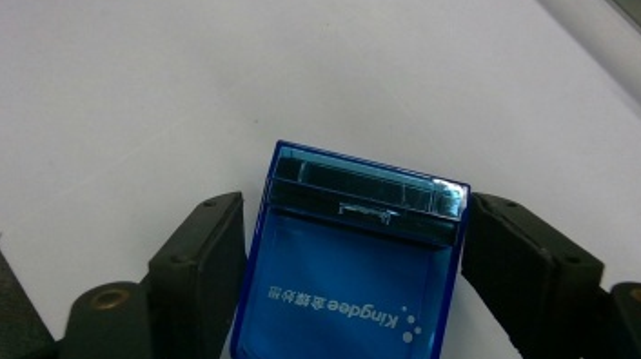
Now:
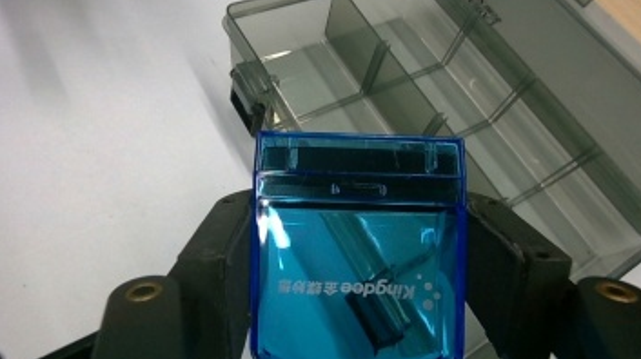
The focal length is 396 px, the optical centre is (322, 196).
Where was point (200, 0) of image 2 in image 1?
out of view
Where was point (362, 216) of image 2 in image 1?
moved
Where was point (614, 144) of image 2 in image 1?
out of view
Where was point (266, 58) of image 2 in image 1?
out of view
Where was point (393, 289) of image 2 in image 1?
moved
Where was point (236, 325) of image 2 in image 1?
on the gripper
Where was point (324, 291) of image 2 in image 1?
moved
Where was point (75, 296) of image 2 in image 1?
[322, 126]
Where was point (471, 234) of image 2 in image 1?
on the gripper
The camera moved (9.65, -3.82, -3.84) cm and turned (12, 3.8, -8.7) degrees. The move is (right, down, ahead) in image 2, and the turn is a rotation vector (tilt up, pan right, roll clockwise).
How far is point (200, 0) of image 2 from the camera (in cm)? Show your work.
Same point in image 1: out of view, so can't triangulate
Depth ≈ 24.4 cm
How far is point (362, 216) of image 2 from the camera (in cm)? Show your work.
Same point in image 1: it moved, so can't triangulate
Depth ≈ 8.5 cm
